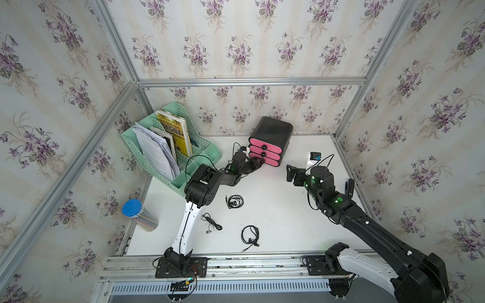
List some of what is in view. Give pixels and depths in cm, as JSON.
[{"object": "pink top drawer", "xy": [277, 148], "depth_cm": 94.5}, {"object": "black drawer cabinet shell", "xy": [277, 133], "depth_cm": 101.6}, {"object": "small black clip device", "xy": [351, 182], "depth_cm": 96.1}, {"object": "dark thin book", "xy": [169, 137], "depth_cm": 92.9}, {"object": "aluminium mounting rail", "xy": [134, 267], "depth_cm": 76.1}, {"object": "yellow book", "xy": [177, 126], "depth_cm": 94.0}]
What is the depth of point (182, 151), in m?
1.05
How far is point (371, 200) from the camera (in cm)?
97.2
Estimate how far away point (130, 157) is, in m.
0.95
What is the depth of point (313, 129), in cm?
124.9
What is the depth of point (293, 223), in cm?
87.3
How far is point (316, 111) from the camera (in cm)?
114.8
